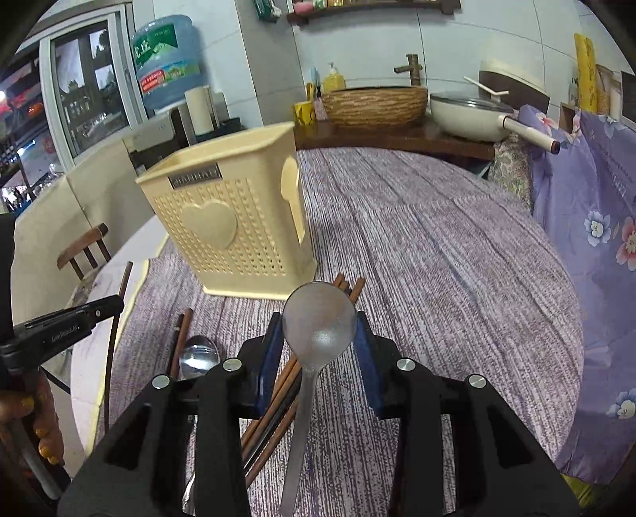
Identify the one closer to the camera: point column 496, row 348 or point column 315, row 143.
Answer: point column 496, row 348
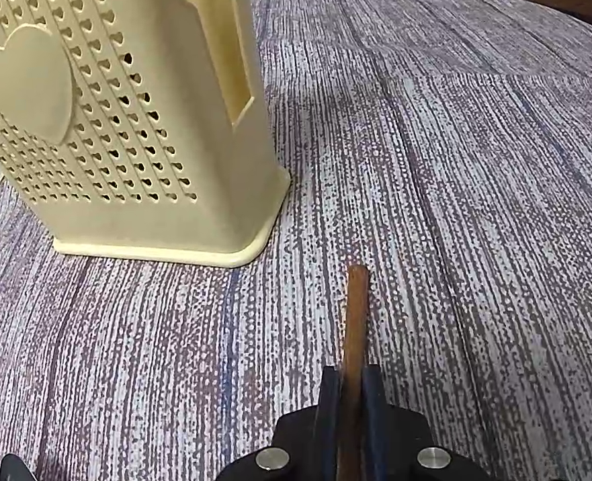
Identify the one closer to the camera: point column 263, row 303 or point column 16, row 247.
Answer: point column 263, row 303
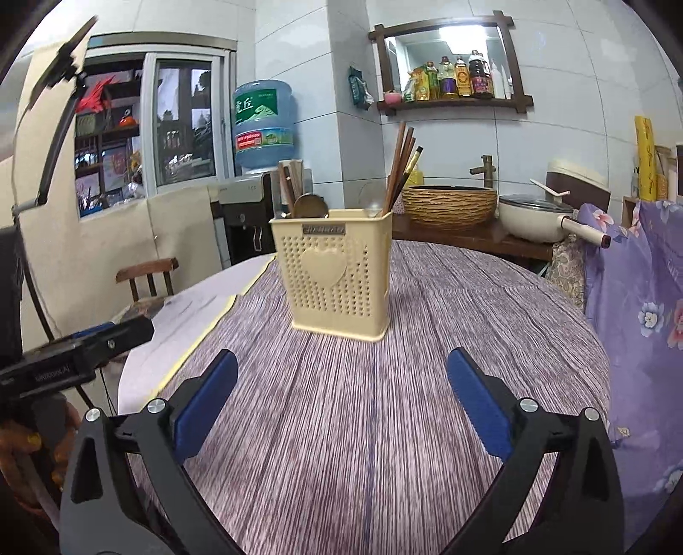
Identify the one closer to the camera: point column 509, row 199 or point column 408, row 359.
Answer: point column 408, row 359
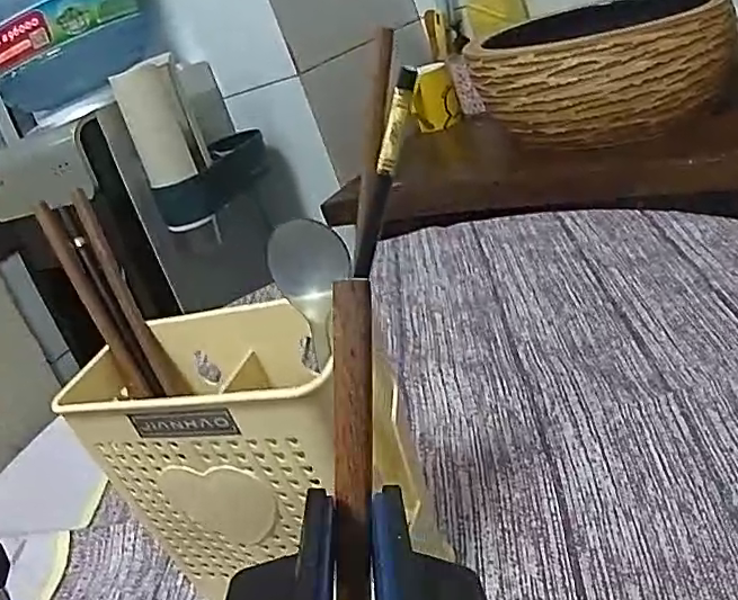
Identify the one closer to the camera: point column 725, row 34 or point column 528, row 367.
Answer: point column 528, row 367
